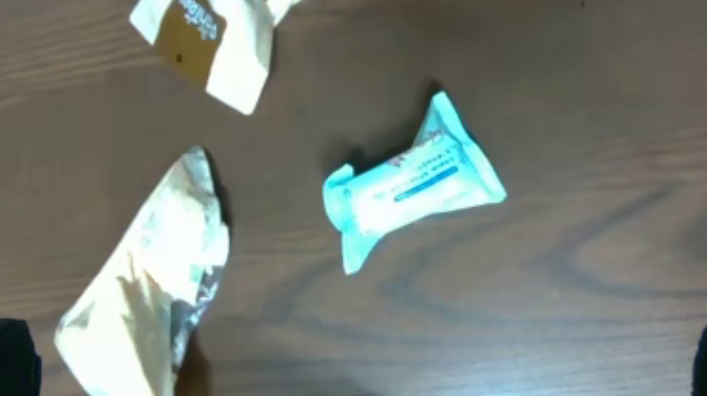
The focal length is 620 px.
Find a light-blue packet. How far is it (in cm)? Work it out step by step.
Pixel: (438, 179)
Opposite edges: (329, 215), (475, 144)
Size in pixels = √((475 − 329)² + (215 − 144)²) = 162 px
Real size ≈ 11.5 cm
Distance from the camera = focal length × real size / size in pixels = 620 × 11.5 / 162 = 44.0 cm
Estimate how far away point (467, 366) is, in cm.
42.6
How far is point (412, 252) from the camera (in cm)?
45.0
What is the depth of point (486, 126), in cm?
45.7
